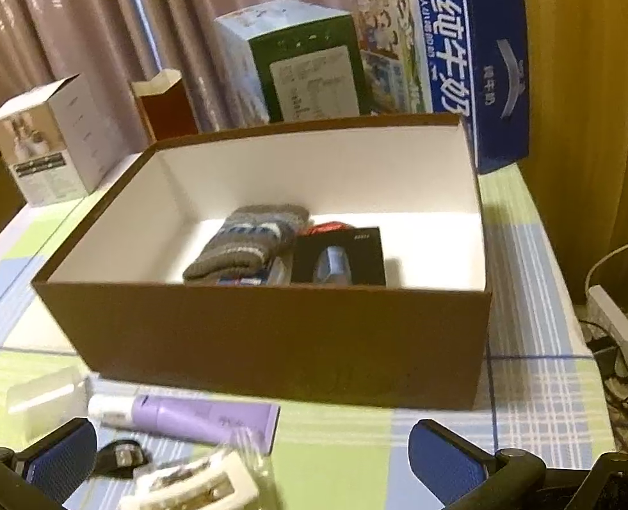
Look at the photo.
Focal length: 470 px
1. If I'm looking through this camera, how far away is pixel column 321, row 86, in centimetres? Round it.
54 cm
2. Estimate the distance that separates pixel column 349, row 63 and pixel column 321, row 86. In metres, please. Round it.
0.04 m
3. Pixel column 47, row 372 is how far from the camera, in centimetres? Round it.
42 cm
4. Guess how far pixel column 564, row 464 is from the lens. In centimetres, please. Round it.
27 cm
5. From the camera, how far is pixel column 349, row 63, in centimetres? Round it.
53 cm
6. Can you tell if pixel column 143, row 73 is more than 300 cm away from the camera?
no
